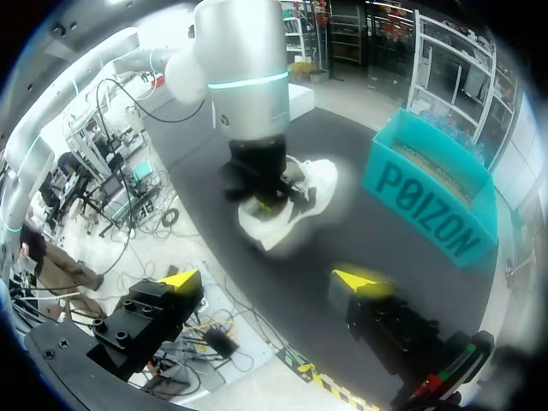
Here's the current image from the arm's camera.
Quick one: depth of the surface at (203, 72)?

The surface at (203, 72) sits about 0.152m away.

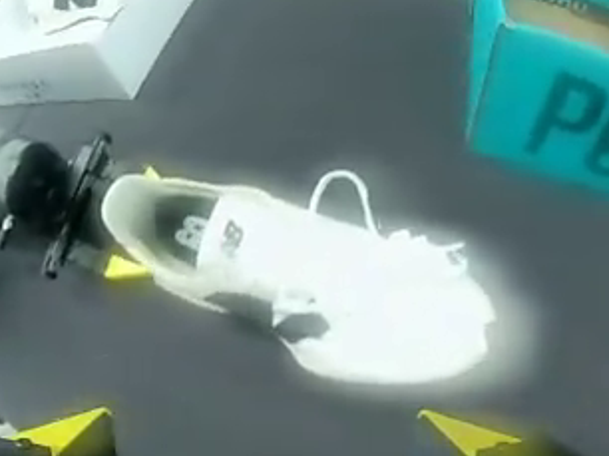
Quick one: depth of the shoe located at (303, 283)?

The shoe located at (303, 283) sits about 0.255m away.

